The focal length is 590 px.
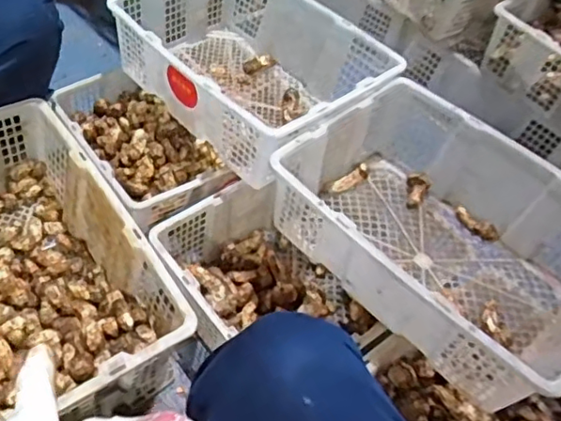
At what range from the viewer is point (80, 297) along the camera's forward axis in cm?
82.4

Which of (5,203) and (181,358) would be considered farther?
(181,358)

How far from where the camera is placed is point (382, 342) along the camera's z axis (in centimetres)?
98.2

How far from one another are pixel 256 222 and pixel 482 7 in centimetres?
78.0

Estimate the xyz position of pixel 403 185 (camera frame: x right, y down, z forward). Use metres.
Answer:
(0.218, -0.048, 1.162)

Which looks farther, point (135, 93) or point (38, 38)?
point (135, 93)

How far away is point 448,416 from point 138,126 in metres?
0.727

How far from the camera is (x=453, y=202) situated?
1.154 metres

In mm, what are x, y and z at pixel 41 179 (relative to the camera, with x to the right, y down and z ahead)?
(-409, -53, 961)

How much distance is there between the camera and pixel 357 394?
22.00 inches

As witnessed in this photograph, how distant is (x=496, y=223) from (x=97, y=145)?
2.403 ft

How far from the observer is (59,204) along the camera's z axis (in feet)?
3.159

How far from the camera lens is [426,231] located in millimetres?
1118

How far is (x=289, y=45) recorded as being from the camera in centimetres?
128.3

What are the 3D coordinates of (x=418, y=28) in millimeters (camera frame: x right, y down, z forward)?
(323, -442, 1507)

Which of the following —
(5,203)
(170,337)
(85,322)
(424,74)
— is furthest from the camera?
(424,74)

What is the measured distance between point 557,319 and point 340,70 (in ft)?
1.856

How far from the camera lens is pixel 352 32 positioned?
1157mm

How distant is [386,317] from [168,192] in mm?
420

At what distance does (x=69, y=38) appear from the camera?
1.471 m

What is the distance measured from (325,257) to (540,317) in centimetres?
34.0

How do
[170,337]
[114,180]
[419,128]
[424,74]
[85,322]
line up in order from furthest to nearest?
1. [424,74]
2. [419,128]
3. [114,180]
4. [85,322]
5. [170,337]

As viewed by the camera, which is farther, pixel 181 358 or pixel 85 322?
pixel 181 358
